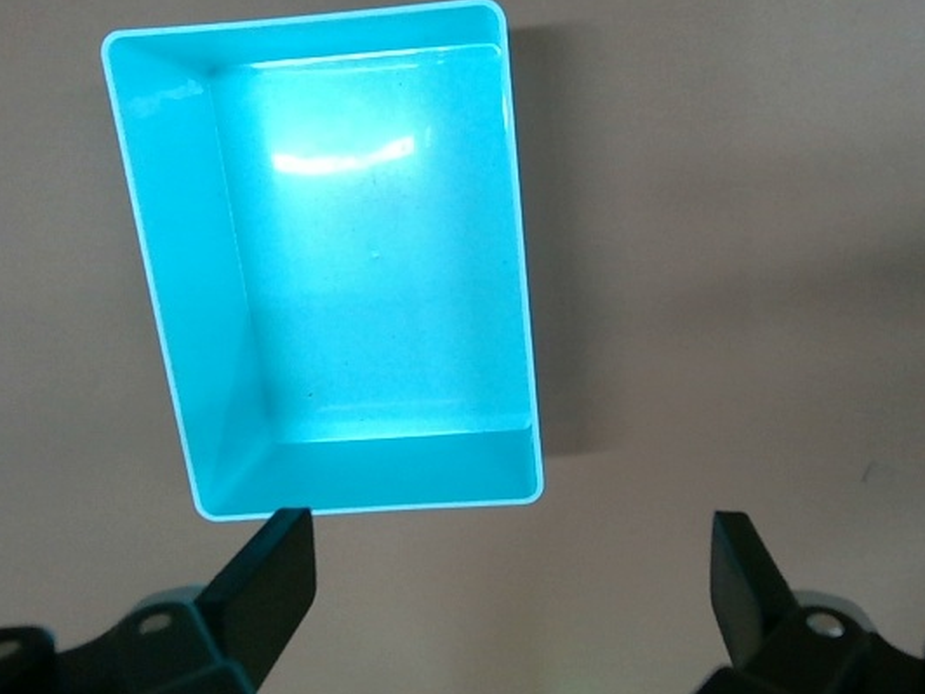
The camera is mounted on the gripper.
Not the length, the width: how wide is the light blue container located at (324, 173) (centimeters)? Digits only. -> 25.3
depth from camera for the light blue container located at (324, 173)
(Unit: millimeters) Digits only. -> 509
